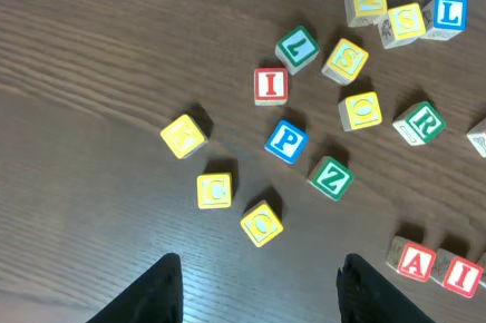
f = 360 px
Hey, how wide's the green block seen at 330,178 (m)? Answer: 0.034
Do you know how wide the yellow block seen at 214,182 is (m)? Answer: 0.030
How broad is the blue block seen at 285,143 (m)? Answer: 0.029
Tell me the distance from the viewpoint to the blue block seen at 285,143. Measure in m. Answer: 0.330
